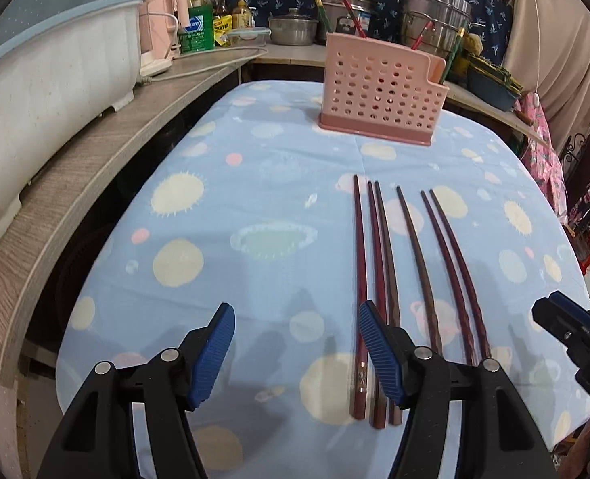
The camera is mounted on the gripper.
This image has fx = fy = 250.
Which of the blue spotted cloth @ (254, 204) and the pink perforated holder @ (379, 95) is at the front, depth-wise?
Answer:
The blue spotted cloth sits closer.
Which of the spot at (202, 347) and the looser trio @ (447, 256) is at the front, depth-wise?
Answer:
The spot at (202, 347) sits closer.
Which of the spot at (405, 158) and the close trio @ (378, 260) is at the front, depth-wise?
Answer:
The close trio @ (378, 260) sits closer.
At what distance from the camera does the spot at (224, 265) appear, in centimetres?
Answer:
Roughly 19.6 cm from the viewpoint.
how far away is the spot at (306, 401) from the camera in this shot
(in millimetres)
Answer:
Looks like 136 mm.
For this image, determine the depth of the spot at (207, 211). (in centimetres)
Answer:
23.1 cm.
